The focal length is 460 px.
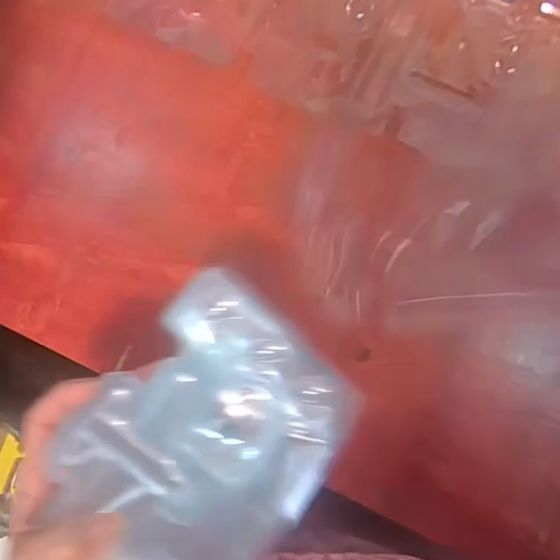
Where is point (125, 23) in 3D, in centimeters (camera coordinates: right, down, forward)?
(-13.3, -21.4, 39.3)

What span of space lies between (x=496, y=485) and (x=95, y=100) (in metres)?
0.435

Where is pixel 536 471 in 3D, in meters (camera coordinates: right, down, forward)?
(0.186, 0.145, 0.371)

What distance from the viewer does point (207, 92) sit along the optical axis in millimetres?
392

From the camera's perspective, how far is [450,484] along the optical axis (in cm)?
35.4

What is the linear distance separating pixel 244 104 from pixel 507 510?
370mm

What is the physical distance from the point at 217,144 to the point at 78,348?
19.6 centimetres

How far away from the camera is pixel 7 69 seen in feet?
1.205

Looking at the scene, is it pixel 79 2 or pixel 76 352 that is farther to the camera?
pixel 79 2

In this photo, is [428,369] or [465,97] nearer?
[428,369]

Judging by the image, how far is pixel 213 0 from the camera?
41.0 centimetres

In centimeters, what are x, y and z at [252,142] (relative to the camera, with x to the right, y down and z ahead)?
(-2.6, -10.7, 38.1)

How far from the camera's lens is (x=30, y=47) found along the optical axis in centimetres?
37.5

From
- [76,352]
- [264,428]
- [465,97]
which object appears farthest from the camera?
[465,97]

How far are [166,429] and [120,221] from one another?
184mm

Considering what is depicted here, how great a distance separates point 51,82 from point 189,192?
15.2 cm

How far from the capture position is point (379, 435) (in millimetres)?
349

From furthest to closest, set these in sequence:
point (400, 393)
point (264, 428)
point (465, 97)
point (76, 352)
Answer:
1. point (465, 97)
2. point (400, 393)
3. point (76, 352)
4. point (264, 428)

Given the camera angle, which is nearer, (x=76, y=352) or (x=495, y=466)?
(x=76, y=352)

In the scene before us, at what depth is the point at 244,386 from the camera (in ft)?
0.897

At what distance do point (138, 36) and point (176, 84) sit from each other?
0.176 feet

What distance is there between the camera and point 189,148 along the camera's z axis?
38.0 cm

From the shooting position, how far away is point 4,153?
35.3 cm
